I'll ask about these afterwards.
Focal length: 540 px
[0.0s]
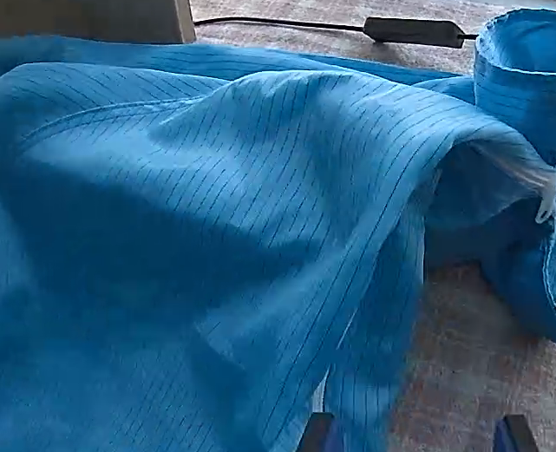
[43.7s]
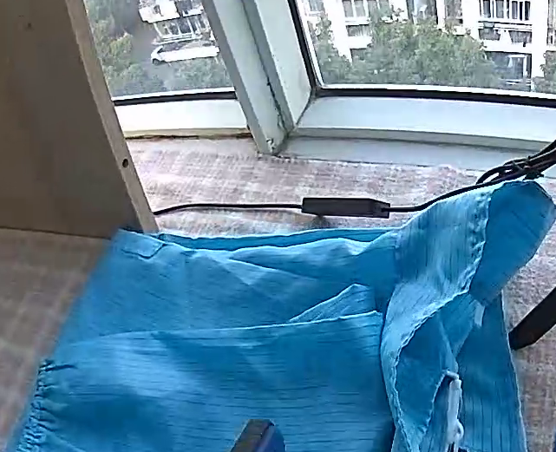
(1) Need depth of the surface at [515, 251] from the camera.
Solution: roughly 25.4 cm
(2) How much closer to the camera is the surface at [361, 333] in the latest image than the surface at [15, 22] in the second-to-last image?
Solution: 21.2 cm
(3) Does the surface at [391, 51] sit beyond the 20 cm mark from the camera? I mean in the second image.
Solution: yep
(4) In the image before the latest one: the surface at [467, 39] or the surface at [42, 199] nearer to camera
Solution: the surface at [42, 199]
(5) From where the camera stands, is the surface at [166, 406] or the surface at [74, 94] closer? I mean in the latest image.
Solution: the surface at [166, 406]
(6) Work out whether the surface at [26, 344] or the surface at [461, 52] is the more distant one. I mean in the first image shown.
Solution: the surface at [461, 52]
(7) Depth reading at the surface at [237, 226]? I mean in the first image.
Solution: roughly 22.4 cm
